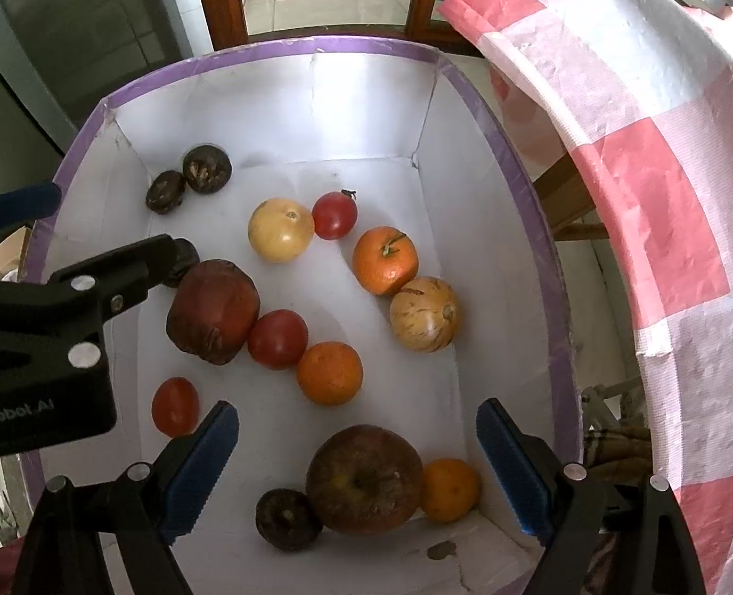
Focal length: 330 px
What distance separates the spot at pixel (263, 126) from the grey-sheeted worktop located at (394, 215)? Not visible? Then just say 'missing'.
missing
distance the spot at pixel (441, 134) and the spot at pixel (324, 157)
~4 inches
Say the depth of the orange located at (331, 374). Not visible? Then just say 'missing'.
About 8 inches from the camera.
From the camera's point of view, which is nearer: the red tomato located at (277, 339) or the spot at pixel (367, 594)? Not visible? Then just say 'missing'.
The spot at pixel (367, 594) is the nearer one.
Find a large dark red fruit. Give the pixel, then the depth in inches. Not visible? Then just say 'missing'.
(213, 310), 7 inches
